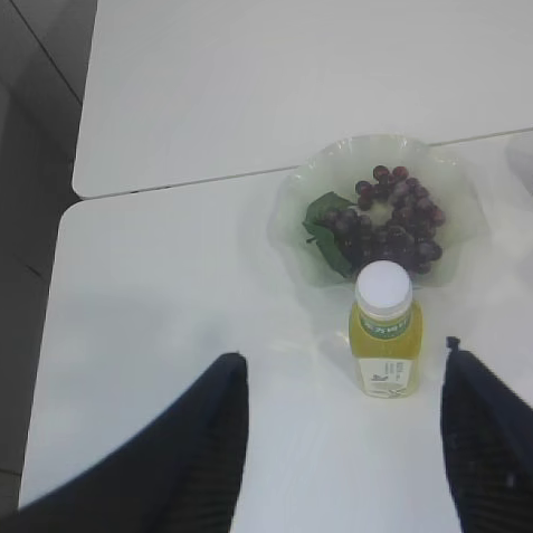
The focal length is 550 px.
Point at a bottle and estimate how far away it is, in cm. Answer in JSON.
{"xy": [384, 320], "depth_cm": 39.5}
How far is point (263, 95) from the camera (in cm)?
79.0
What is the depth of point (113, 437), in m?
0.562
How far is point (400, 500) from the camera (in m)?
0.504
